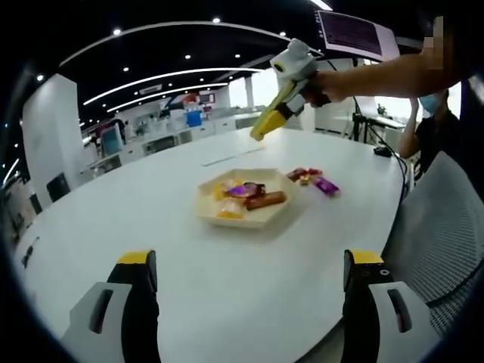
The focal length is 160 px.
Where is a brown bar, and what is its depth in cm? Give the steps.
Pixel: (265, 200)
Opposite edges: (244, 205), (285, 195)
Apparent span = √((285 - 244)² + (205 - 195)²) = 42 px
Actual span ≈ 8.4 cm
Distance from the camera = focal length · actual span / apparent span = 160 · 8.4 / 42 = 32.0 cm
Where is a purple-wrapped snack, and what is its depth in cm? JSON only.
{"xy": [242, 189], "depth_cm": 33.1}
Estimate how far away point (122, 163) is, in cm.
176.0
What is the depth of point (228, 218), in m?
0.260
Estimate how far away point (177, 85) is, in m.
5.269
